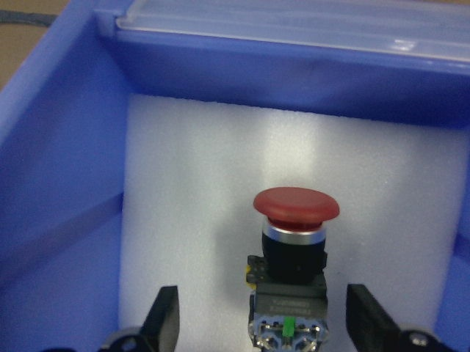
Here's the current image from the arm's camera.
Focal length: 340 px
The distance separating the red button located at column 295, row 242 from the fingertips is 0.03 meters.
